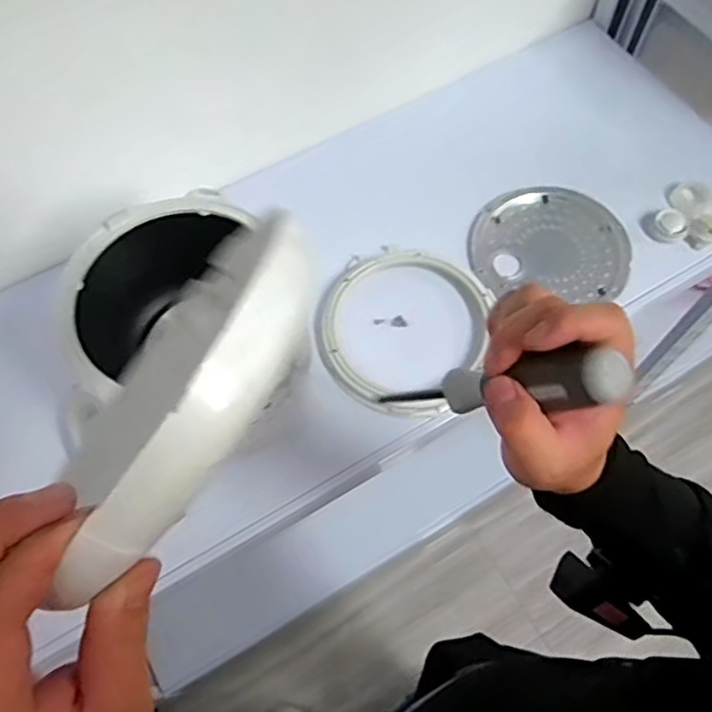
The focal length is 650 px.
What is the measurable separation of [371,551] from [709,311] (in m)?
0.786

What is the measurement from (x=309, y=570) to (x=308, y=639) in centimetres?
29.6

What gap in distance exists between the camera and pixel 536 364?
331 mm

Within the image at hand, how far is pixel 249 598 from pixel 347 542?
0.232 metres

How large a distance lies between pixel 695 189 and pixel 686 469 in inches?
58.25

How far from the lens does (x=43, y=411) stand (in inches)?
30.62

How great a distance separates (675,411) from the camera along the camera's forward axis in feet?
6.597

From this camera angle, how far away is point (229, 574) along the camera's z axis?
1331 mm

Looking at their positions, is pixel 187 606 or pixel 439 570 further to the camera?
pixel 439 570

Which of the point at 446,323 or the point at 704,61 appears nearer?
the point at 446,323

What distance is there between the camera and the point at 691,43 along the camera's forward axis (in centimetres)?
95.1

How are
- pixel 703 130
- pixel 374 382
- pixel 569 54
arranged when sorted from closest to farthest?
pixel 374 382 < pixel 703 130 < pixel 569 54

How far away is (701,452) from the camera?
203.8 centimetres

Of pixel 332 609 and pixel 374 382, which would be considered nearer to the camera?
pixel 374 382

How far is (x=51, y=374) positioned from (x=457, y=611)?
116.4 centimetres

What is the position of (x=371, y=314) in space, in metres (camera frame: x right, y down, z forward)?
(0.018, -0.047, 0.737)

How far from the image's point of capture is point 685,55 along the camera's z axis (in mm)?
978

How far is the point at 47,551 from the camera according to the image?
0.671 ft

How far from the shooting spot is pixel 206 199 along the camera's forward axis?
599 millimetres

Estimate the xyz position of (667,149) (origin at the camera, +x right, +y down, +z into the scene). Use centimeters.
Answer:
(45.1, -29.9, 93.8)

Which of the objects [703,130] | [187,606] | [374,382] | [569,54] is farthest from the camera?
[187,606]

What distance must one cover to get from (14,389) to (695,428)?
192.8cm

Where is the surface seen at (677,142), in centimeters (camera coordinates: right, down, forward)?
(45.7, -30.4, 92.1)
